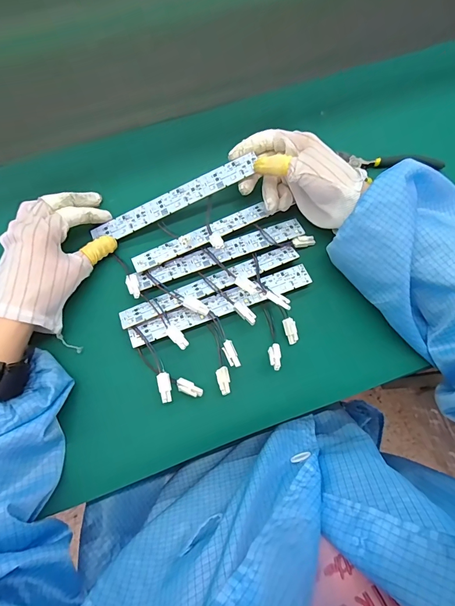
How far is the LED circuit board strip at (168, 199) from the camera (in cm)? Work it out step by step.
Endpoints: (93, 239), (255, 160)
True size ~ 19.1 cm
Apparent size = sqrt((255 - 93)**2 + (239 - 160)**2) = 180 px
Focal length ~ 360 px
Depth = focal length * true size / apparent size = 360 * 19.1 / 180 = 38.2 cm
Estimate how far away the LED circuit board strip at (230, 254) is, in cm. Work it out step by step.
Endpoints: (139, 281), (301, 225)
True size ~ 18.0 cm
Apparent size = sqrt((301 - 139)**2 + (281 - 225)**2) = 171 px
Depth = focal length * true size / apparent size = 360 * 18.0 / 171 = 37.9 cm
